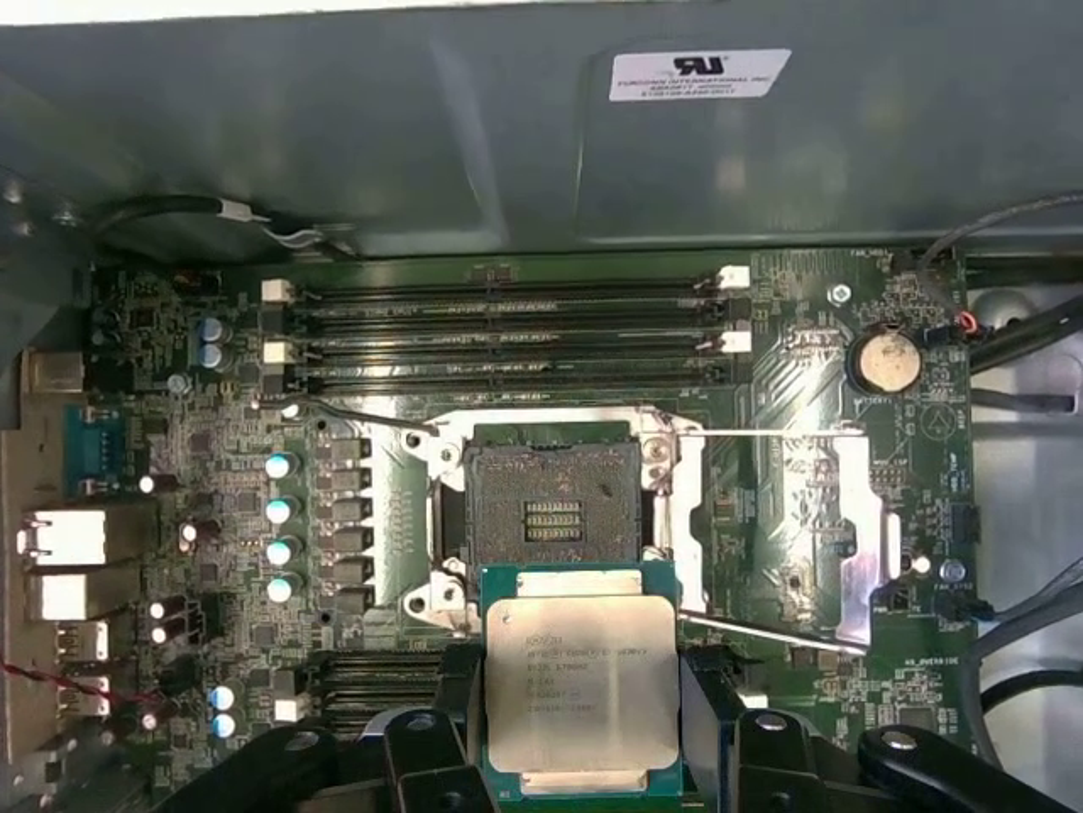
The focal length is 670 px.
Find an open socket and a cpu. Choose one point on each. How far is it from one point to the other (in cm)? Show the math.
Open socket: pixel (557, 508), depth: about 22.6 cm
Cpu: pixel (581, 676), depth: about 14.9 cm
Gap across the image: about 2.7 cm
Depth gap = 22.6 - 14.9 = 7.7 cm
Straight-line distance = sqrt(gap across the image^2 + depth gap^2) = sqrt(2.7^2 + 7.7^2) = 8.2 cm
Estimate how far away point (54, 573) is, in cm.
20.4
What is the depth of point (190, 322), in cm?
23.3
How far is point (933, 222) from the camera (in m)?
0.210
